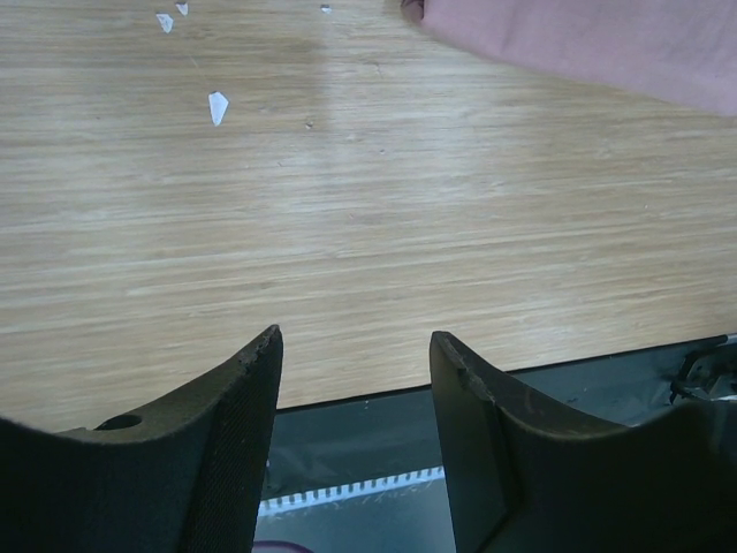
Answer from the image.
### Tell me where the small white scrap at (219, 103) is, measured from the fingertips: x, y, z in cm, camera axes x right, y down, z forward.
(-7.2, -10.7, 7.7)

